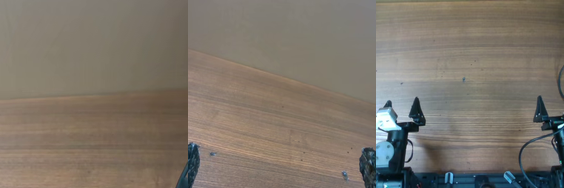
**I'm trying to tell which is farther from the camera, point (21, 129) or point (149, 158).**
point (21, 129)

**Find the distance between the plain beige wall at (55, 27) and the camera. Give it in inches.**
22.4

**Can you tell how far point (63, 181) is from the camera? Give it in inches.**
13.9

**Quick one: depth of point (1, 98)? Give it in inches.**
25.5

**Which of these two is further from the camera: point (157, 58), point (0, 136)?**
point (157, 58)

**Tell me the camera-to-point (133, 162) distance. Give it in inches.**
15.3

